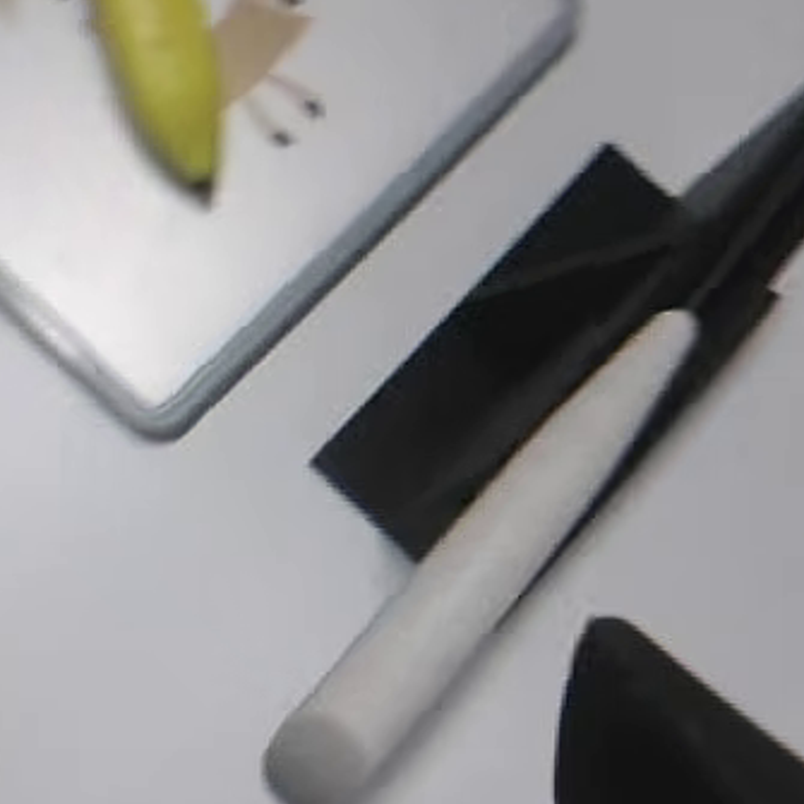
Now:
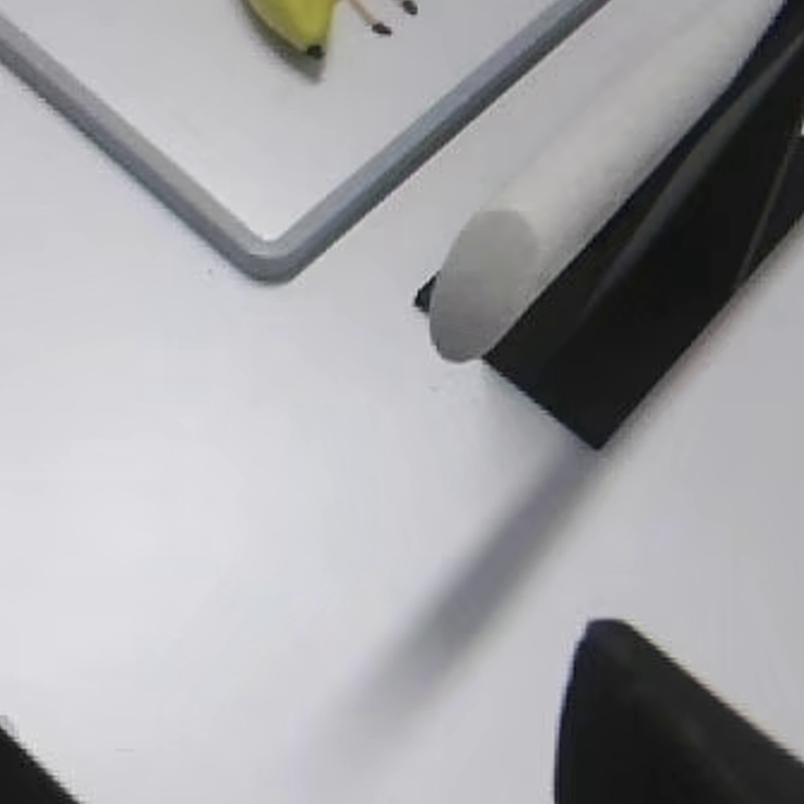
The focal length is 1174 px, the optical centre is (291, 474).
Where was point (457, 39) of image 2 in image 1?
[365, 149]
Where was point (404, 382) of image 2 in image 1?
[286, 560]
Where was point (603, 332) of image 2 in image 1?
hidden
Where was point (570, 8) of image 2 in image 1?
[492, 106]
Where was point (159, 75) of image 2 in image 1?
[36, 202]
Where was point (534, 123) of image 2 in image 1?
[443, 245]
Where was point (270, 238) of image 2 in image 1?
[151, 407]
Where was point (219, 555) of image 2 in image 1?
[92, 758]
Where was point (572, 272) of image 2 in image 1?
hidden
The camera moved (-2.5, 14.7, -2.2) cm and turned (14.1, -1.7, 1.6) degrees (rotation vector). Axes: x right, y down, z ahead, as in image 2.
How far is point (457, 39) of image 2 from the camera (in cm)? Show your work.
Match in image 1: (365, 149)
Lens distortion: small
Without the rotation = (365, 149) rotated by (-14.1, 1.7, -1.6) degrees = (392, 443)
Shift in y = 443 - 39 = 404 px
Pixels from centre = 443 - 474 = -31 px
Depth = (focal length · move down - pixels from centre · move ahead) / shift = (1174 · 14.7 - (-31) · (-2.2)) / 404 = (17257.8 - 68.2) / 404 = 17189.6 / 404 = 42.5 cm
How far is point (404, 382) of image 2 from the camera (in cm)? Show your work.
Match in image 1: (286, 560)
Lens distortion: small
Without the rotation = (286, 560) rotated by (-14.1, 1.7, -1.6) degrees = (328, 862)
Shift in y = 862 - 382 = 480 px
Pixels from centre = 862 - 474 = 388 px
Depth = (focal length · move down - pixels from centre · move ahead) / shift = (1174 · 14.7 - 388 · (-2.2)) / 480 = (17257.8 - (-853.6)) / 480 = 18111.4 / 480 = 37.7 cm
